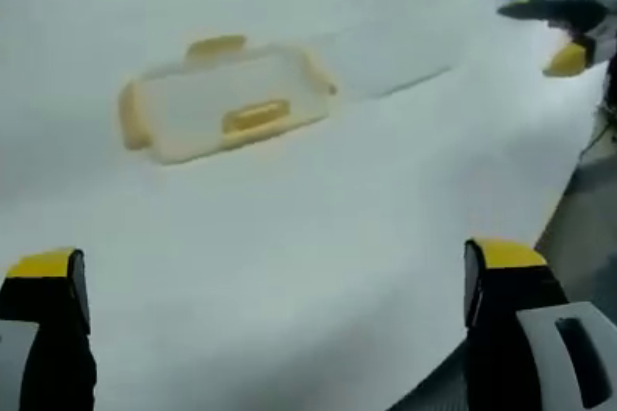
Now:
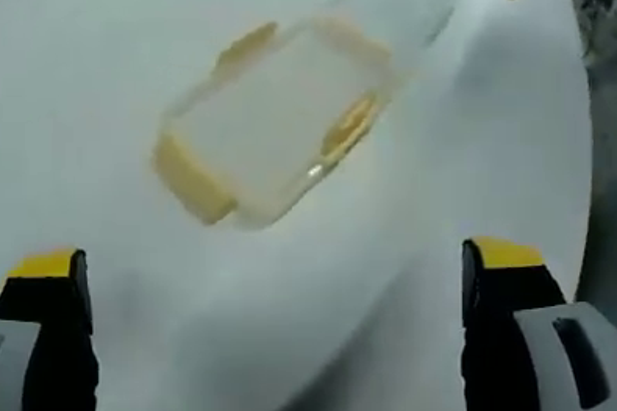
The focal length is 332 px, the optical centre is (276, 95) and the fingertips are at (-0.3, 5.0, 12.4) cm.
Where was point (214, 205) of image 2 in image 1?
[136, 139]
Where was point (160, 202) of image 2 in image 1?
[106, 126]
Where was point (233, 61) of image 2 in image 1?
[205, 54]
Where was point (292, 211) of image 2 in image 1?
[189, 164]
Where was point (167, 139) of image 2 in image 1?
[133, 91]
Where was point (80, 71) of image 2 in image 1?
[104, 32]
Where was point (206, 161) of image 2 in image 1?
[149, 112]
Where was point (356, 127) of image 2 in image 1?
[262, 123]
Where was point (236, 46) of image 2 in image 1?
[208, 42]
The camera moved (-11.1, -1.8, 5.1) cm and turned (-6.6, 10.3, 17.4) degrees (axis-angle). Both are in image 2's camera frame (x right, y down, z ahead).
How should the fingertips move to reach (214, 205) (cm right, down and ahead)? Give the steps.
Same point in image 1: (136, 139)
Lens distortion: small
With the camera's turn undone = (136, 139) rotated by (6.6, -10.3, -17.4) degrees = (79, 156)
Disparity in x = 79 − 214 = -135 px
Pixels from centre = 79 − 276 = -197 px
Depth = (focal length × move right − pixels from centre × move ahead) ÷ disparity = (332 × (-11.1) − (-197) × 5.1) ÷ (-135) = (-3685.2 − (-1004.7)) ÷ (-135) = -2680.5 ÷ (-135) = 19.9 cm
Right of the camera ≈ -3.9 cm
Down from the camera ≈ 6.9 cm
From the fingertips = (right, down, depth) − fingertips = (-3.9, 6.9, 19.9) − (-0.3, 5.0, 12.4) = (-3.6, 1.9, 7.5) cm
Would closing now pinch that exact spot? no
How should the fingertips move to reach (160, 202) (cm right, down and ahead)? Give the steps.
Same point in image 1: (106, 126)
Lens distortion: too large to triangulate
Estimated depth ≈ 19.0 cm
Right of the camera ≈ -7.2 cm
Down from the camera ≈ 6.6 cm
From the fingertips = (right, down, depth) − fingertips = (-7.2, 6.6, 19.0) − (-0.3, 5.0, 12.4) = (-6.9, 1.6, 6.6) cm
Would closing now pinch that exact spot? no
